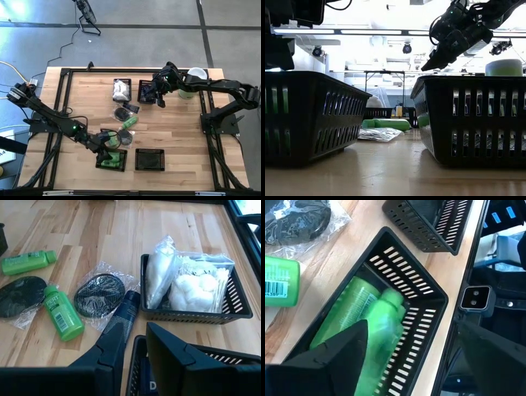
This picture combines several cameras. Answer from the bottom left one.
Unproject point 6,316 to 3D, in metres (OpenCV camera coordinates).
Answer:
(-0.202, 0.030, 0.274)

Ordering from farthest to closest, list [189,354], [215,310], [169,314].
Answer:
[215,310] → [169,314] → [189,354]

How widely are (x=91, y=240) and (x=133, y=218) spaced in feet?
0.455

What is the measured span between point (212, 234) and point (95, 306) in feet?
1.113

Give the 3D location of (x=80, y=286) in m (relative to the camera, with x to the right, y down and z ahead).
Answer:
(-0.093, -0.022, 0.325)

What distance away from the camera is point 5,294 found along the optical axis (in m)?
0.294

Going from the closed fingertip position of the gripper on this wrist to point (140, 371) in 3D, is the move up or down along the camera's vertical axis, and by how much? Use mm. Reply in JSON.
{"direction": "down", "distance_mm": 81}

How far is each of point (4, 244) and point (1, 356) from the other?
235mm

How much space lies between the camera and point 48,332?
10.68 inches

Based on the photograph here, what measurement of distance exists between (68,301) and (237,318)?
249mm

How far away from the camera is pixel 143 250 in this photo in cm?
39.0

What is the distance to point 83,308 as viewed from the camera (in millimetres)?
291

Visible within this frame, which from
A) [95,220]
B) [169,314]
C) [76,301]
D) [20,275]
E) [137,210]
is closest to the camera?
[169,314]

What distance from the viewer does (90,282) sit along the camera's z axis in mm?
323

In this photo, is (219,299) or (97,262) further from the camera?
(97,262)

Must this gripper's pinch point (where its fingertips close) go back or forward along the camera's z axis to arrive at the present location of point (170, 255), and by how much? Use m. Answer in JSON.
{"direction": "forward", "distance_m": 0.138}

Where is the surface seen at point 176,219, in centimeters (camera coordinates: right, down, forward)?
(12.1, -20.5, 46.6)

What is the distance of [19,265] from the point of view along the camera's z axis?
1.038 feet

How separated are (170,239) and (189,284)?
0.077m

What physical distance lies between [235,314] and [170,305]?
96mm

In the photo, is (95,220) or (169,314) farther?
(95,220)

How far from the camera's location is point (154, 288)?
0.257 meters

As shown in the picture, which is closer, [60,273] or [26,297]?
[26,297]

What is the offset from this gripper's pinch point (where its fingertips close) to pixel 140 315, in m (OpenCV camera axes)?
(0.012, 0.010, 0.189)

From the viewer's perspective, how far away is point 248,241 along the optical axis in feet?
1.334

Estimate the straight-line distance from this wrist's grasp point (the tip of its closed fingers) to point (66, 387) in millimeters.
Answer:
77

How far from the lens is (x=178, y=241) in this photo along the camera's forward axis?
414 mm
